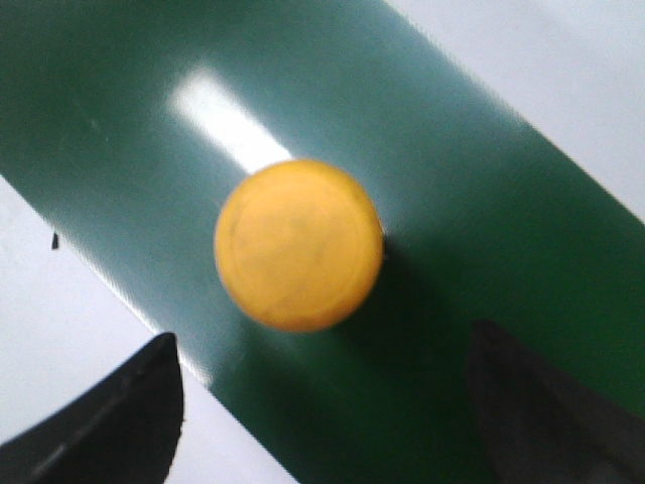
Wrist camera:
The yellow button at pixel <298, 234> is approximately 40 mm in width.
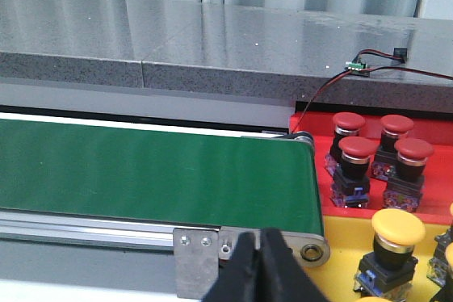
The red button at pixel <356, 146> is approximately 36 mm in width.
